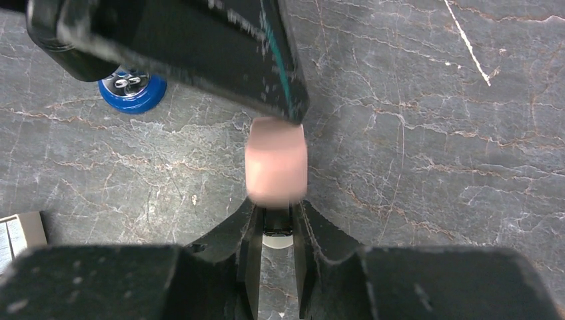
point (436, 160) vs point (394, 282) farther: point (436, 160)
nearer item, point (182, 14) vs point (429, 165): point (182, 14)
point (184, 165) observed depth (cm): 17
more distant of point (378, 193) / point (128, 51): point (378, 193)
